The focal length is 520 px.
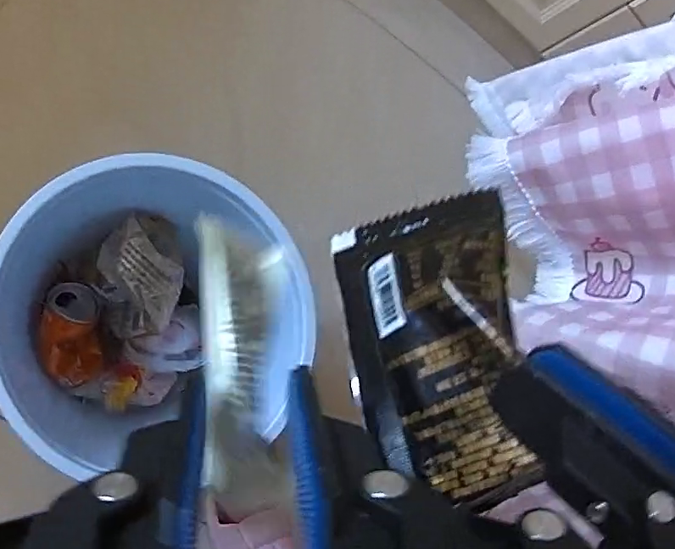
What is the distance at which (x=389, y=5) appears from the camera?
0.825m

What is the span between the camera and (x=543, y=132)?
26.9 cm

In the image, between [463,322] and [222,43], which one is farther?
[222,43]

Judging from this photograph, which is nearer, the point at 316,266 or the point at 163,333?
the point at 163,333

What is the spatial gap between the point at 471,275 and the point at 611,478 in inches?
2.41

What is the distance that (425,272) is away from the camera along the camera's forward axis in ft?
0.431

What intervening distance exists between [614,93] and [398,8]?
0.690 m

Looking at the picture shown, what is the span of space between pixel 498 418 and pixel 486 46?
0.975 metres

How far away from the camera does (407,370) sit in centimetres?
12.7

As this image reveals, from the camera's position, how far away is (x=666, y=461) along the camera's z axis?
88mm

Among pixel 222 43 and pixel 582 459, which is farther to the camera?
pixel 222 43

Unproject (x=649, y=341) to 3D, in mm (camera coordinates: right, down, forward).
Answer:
(140, 30, 201)

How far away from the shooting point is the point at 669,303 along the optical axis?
0.242 m

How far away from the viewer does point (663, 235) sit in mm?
237

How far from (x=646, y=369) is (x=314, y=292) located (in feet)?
1.708

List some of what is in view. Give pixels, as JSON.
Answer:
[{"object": "blue trash bin", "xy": [11, 333]}, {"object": "blurred pale wrapper", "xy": [240, 324]}]

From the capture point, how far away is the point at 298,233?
0.690 metres

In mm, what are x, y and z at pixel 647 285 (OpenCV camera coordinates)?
(181, 8, 264)
